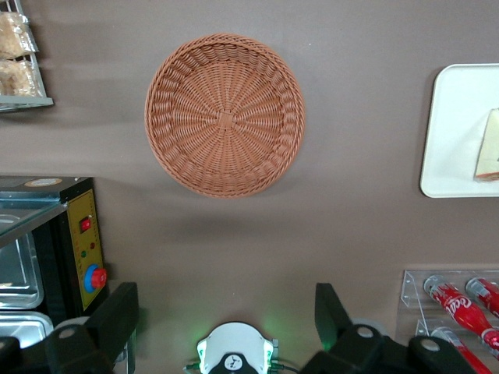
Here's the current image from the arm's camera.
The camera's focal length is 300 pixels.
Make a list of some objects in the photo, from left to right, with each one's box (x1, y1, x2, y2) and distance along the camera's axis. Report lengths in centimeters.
packaged bread: [0, 60, 41, 97], 54.3 cm
silver metal tray: [0, 312, 53, 348], 60.2 cm
black and yellow oven: [0, 176, 108, 346], 56.8 cm
silver metal tray: [0, 214, 44, 309], 60.7 cm
round wicker basket: [145, 34, 305, 198], 58.9 cm
white rectangular tray: [420, 64, 499, 198], 59.2 cm
red soda bottle: [423, 275, 499, 350], 62.7 cm

